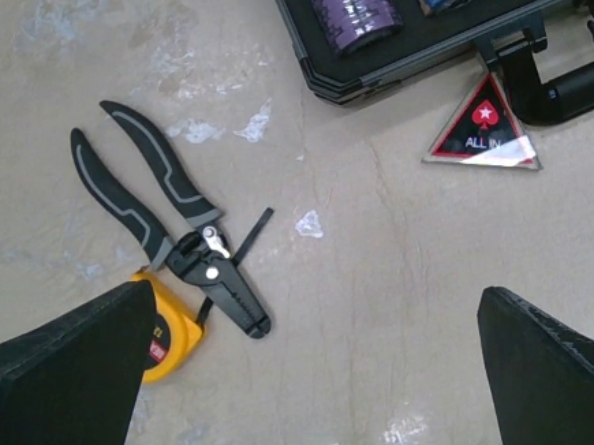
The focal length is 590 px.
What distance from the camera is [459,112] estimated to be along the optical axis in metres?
0.340

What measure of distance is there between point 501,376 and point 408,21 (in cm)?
22.2

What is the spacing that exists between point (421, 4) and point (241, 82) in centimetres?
12.7

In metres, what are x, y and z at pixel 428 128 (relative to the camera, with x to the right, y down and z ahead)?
(0.079, -0.057, 0.350)

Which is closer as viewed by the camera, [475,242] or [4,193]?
[475,242]

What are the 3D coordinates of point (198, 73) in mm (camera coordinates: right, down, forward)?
(-62, -95, 375)

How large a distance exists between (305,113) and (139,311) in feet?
0.799

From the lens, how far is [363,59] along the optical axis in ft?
0.995

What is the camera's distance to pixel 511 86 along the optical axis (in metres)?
0.309

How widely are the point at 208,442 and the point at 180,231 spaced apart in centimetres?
13.4

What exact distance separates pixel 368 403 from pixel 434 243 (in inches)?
4.16

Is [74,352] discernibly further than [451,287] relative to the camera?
No

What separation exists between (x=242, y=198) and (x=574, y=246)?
203 mm

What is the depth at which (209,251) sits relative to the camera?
371 millimetres

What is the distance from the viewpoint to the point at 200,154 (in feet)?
1.235

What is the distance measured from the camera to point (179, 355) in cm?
36.1

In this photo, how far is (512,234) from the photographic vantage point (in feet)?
1.124

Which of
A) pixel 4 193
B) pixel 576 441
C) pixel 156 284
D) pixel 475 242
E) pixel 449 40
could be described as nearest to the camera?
pixel 576 441

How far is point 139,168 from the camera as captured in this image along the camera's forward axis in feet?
1.255

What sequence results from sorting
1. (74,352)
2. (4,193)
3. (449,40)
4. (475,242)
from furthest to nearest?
(4,193), (475,242), (449,40), (74,352)

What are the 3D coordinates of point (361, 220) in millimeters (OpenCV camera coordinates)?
(40, -1, 359)

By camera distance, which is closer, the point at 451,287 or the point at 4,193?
the point at 451,287

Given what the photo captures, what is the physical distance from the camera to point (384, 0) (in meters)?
0.289
